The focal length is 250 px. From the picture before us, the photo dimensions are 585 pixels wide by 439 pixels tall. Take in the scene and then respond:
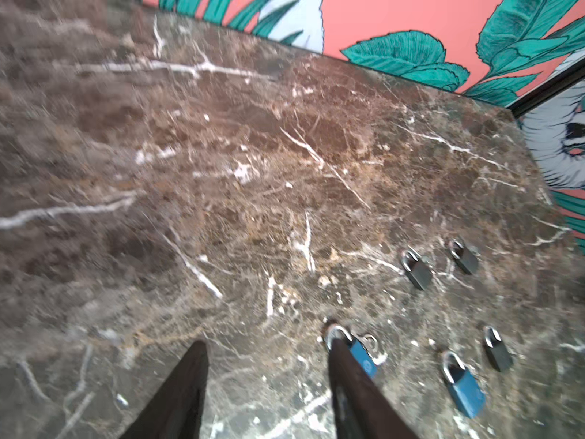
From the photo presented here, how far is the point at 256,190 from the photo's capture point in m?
0.306

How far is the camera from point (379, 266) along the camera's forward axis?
1.142ft

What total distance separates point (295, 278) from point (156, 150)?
0.212 metres

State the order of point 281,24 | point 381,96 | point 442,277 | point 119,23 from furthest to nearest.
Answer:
point 381,96, point 281,24, point 442,277, point 119,23

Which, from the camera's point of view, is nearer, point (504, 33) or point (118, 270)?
point (118, 270)

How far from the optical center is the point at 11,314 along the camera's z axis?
17.5 centimetres

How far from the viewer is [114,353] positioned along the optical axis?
197 millimetres

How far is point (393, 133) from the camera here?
0.458m

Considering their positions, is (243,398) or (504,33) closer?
(243,398)

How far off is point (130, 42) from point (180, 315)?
12.99 inches

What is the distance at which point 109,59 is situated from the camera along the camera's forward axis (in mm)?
276

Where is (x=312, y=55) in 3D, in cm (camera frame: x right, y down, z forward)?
(3.3, -27.5, 44.0)

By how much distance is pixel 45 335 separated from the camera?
0.593 feet

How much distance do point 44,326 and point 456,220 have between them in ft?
1.802

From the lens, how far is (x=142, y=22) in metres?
0.313

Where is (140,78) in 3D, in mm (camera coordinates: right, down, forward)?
(-192, -167, 286)

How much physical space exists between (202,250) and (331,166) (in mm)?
218
